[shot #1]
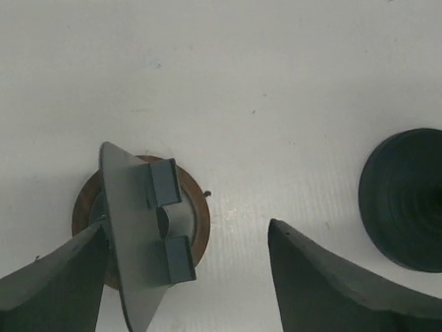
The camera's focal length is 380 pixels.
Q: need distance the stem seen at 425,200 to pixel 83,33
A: 28.0 cm
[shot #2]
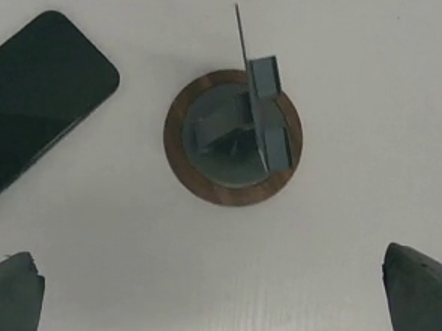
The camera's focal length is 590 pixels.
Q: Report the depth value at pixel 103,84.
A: 38.6 cm
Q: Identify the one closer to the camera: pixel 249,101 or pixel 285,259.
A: pixel 249,101
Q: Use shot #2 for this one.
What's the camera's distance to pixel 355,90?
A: 41.7 cm
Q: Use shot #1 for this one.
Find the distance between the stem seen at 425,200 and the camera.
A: 29.7 cm
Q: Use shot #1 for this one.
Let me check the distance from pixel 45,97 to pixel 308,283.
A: 22.8 cm
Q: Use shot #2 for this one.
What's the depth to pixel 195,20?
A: 40.9 cm
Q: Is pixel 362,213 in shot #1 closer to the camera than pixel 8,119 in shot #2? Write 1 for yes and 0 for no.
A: 1
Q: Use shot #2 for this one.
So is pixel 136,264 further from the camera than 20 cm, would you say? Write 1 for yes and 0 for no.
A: 1
